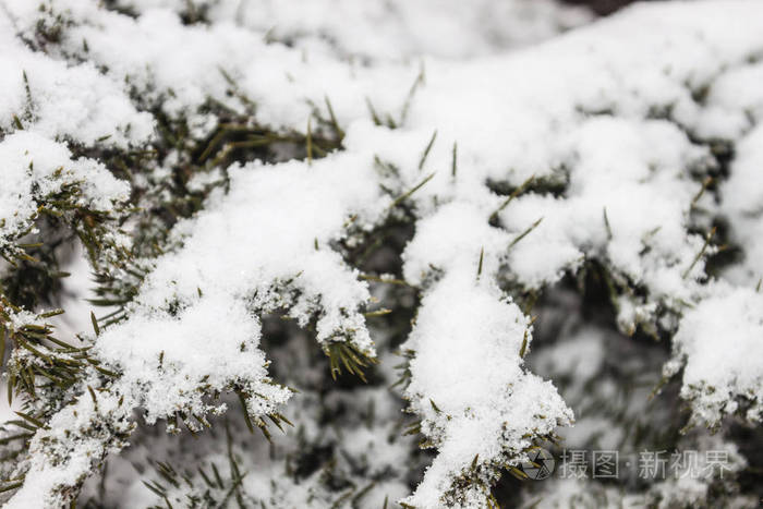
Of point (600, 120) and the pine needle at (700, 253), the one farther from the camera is point (600, 120).
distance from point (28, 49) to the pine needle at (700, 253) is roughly 0.213 m
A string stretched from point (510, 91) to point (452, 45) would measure 0.054 m.
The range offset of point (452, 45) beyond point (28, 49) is 0.084 m.
